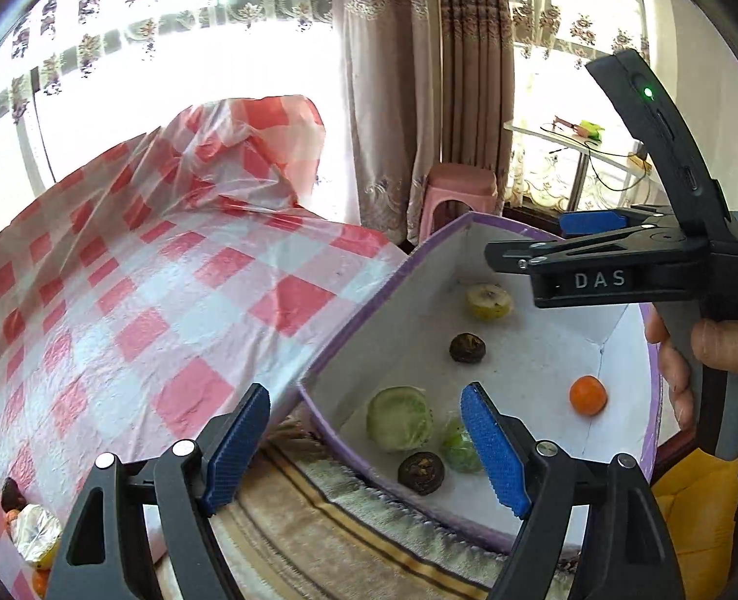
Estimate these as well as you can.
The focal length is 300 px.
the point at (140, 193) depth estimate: 41.3 centimeters
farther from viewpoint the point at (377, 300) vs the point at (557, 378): the point at (557, 378)
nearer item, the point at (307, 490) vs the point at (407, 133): the point at (307, 490)
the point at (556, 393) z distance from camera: 28.1 centimeters
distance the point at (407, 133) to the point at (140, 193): 88.8 centimeters
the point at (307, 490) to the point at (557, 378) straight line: 29.8 centimeters
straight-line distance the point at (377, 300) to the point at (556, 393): 23.3 centimeters
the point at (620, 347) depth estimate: 26.0 centimeters
